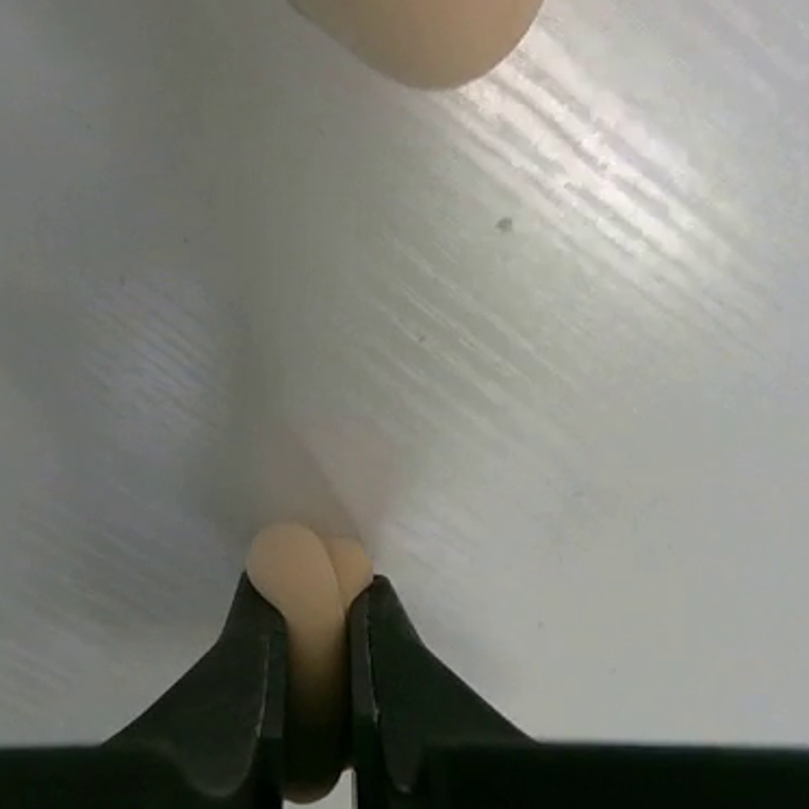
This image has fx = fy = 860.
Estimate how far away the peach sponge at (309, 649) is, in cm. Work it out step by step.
Actual size ≈ 4.3 cm
Endpoints: (309, 528), (309, 801)
Size in pixels = 801 − 528 = 273 px
Distance = focal length × actual size / size in pixels = 860 × 4.3 / 273 = 13.5 cm
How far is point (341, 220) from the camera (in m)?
0.13
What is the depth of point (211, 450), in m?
0.14
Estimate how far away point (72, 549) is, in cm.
15.4
